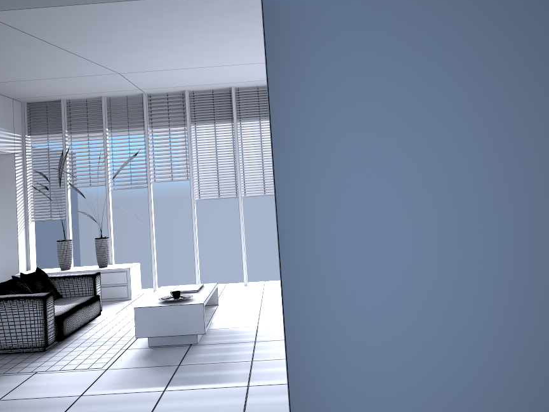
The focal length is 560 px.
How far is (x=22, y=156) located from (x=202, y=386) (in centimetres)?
591

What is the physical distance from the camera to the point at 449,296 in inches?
92.6

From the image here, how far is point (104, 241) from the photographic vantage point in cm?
819

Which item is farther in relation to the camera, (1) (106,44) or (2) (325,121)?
(1) (106,44)

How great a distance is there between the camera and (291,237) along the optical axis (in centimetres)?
235

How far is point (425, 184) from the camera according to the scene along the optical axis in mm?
2344

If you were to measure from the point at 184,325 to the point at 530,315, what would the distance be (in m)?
3.52

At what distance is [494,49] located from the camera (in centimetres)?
233

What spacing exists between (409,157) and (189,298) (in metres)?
3.56

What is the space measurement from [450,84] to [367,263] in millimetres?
827

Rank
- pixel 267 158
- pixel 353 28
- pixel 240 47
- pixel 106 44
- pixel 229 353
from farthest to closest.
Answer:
pixel 267 158 → pixel 240 47 → pixel 106 44 → pixel 229 353 → pixel 353 28

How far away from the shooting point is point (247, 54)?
6615 millimetres

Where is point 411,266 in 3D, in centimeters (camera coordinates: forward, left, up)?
(235, -56, -25)

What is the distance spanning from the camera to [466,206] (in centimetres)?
234

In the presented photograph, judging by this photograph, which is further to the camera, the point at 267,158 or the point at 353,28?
the point at 267,158

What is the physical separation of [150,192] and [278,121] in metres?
6.50

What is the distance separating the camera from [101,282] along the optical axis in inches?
314

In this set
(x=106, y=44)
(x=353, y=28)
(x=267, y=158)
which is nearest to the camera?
(x=353, y=28)

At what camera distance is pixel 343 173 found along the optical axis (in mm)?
2343

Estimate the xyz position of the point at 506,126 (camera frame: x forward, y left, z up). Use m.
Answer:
(2.34, -0.96, 0.33)

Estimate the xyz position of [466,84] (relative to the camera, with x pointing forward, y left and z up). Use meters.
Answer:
(2.33, -0.81, 0.51)

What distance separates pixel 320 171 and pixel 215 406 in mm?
2101

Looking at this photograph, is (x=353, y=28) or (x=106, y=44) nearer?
(x=353, y=28)
